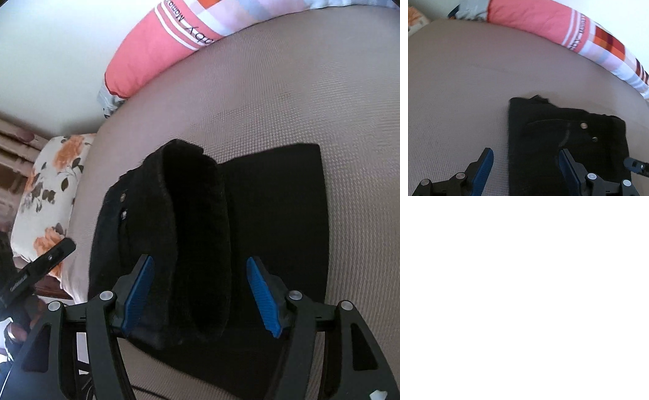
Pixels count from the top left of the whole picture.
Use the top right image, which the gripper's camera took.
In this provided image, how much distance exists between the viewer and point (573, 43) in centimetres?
42.8

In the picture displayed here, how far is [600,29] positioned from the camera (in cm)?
39.6

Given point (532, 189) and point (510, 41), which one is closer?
point (532, 189)

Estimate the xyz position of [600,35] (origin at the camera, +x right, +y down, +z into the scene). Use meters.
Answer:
(0.267, -0.244, 0.396)

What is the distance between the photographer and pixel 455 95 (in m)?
0.20

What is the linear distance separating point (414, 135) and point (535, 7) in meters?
0.48

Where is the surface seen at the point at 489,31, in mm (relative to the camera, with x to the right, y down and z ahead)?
(-122, -220, 372)

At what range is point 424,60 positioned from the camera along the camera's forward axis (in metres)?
0.22

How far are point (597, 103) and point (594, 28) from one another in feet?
0.98

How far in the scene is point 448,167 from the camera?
12.4cm

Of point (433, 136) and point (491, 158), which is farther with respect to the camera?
point (433, 136)

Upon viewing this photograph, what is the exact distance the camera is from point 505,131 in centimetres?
18.6

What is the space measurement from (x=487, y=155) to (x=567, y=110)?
13.6 cm

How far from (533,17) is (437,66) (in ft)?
1.13

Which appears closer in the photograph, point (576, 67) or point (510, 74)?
point (510, 74)

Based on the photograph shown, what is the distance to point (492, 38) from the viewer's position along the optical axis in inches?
13.69

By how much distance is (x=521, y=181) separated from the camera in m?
0.13

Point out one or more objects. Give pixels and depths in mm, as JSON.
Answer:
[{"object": "beige bed", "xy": [441, 100], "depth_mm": 181}]
